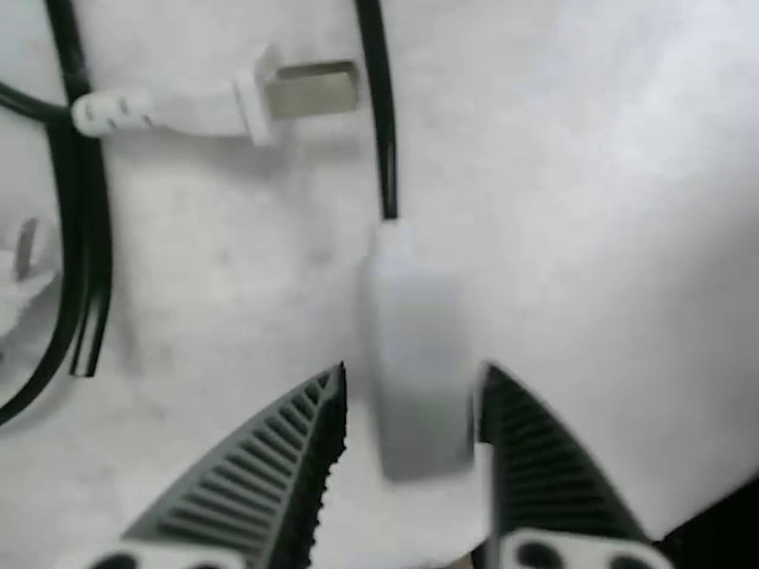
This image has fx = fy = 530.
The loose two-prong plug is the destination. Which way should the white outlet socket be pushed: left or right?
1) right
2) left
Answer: 2)
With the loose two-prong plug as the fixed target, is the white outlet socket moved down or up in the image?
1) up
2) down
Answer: 1)
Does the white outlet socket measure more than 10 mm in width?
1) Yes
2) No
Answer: 1)
